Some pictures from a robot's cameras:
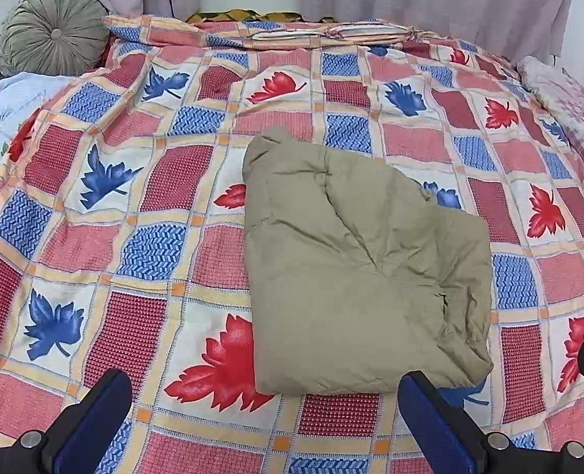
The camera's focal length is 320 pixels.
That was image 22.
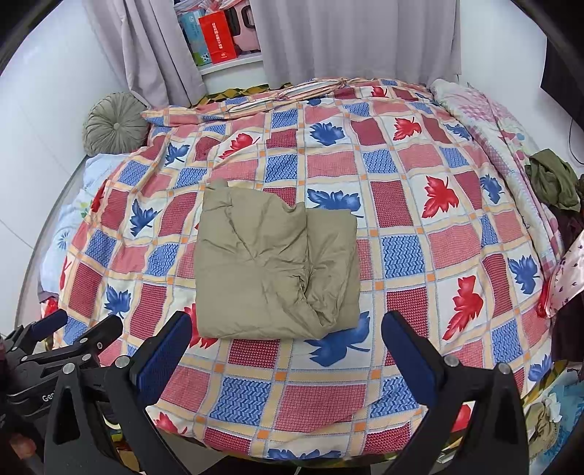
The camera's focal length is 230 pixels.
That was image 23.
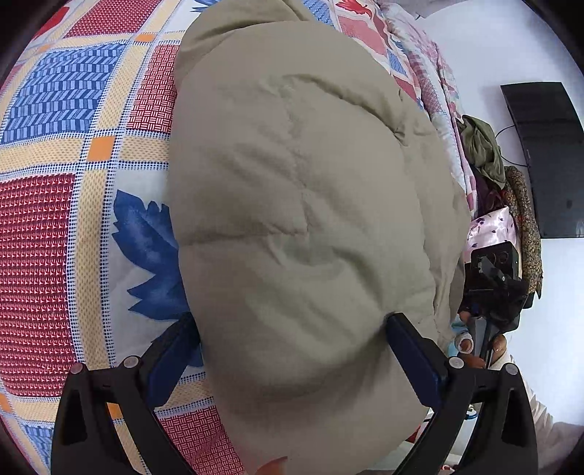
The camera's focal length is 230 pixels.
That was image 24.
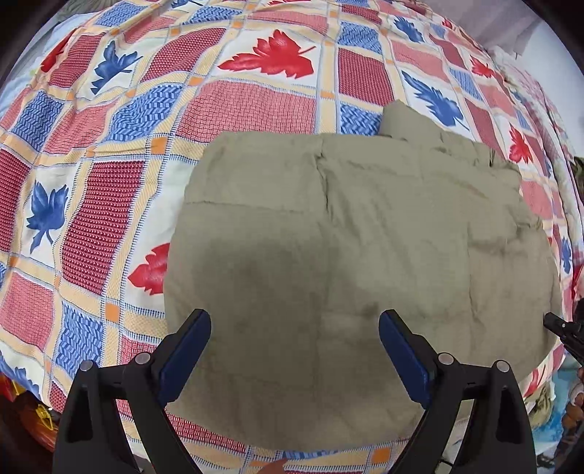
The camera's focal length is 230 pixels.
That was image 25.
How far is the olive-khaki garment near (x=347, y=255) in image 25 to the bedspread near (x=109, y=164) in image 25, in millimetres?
It comes to 271 mm.
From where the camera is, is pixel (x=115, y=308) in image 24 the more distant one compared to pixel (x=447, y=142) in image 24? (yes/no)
no
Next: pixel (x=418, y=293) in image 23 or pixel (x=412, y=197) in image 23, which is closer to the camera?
Closer: pixel (x=418, y=293) in image 23
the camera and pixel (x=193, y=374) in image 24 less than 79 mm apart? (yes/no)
no
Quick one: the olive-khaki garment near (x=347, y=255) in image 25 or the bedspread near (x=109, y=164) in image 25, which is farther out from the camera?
The bedspread is further away.
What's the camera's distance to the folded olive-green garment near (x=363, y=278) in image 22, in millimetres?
It's roughly 332 mm from the lens.
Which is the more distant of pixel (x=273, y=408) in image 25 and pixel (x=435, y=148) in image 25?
Probably pixel (x=435, y=148) in image 25.
